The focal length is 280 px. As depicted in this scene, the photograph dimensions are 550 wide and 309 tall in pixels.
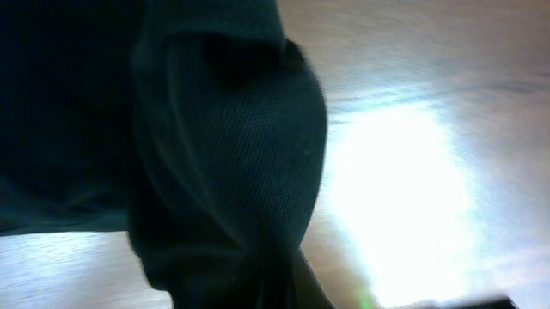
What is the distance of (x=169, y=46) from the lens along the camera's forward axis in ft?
0.56

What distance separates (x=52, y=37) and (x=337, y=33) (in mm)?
193

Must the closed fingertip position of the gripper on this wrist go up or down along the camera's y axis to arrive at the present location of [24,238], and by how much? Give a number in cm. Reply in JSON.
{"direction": "down", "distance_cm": 4.2}

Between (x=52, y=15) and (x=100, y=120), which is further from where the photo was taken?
(x=100, y=120)

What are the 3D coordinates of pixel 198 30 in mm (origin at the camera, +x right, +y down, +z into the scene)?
(-45, -75, 169)

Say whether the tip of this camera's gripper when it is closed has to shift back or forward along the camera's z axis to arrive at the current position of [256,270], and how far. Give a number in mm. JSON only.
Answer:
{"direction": "back", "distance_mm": 25}

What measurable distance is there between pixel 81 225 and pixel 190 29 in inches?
7.81

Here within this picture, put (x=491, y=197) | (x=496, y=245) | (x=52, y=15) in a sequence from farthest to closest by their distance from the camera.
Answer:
(x=496, y=245), (x=491, y=197), (x=52, y=15)

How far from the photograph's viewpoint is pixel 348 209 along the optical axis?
283 mm

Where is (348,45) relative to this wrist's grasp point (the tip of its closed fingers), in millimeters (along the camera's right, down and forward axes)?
(57, -116, 114)

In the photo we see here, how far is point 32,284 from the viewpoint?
27.8cm

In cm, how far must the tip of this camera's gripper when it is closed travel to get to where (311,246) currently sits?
22.1

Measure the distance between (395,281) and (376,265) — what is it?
0.04 meters

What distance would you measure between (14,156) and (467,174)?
15.78 inches

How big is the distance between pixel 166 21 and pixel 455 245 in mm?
380

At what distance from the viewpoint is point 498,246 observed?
0.34 meters

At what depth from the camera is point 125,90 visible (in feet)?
0.66

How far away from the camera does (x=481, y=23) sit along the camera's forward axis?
213mm

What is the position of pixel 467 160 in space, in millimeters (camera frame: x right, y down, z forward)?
(192, 6, 273)

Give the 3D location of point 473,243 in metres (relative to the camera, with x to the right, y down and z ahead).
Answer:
(0.243, 0.109, 0.334)

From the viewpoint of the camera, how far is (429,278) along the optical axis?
13.97 inches

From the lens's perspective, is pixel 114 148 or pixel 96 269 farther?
pixel 96 269

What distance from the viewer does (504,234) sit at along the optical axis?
334 millimetres

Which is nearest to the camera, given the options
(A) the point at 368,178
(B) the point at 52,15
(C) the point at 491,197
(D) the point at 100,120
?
(B) the point at 52,15

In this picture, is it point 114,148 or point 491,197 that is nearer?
point 114,148

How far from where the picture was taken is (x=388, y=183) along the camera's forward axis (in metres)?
0.27

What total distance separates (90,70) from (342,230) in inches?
10.47
